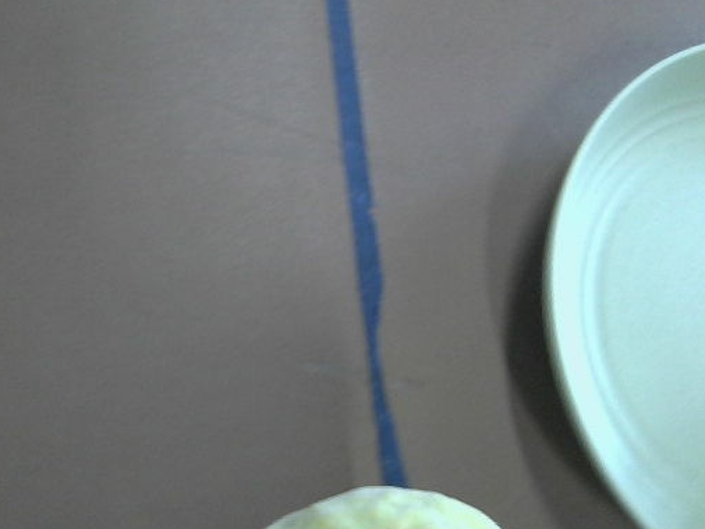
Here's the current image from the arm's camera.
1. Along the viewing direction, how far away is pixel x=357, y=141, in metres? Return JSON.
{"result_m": 0.267}
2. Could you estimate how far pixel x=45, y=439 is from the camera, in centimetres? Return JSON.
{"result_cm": 21.5}
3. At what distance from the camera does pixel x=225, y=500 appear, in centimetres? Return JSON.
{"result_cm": 22.4}
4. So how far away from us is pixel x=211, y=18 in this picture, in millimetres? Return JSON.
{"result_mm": 264}
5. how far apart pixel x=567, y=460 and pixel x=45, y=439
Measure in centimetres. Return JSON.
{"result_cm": 19.7}
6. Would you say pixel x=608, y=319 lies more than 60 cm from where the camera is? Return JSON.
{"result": false}
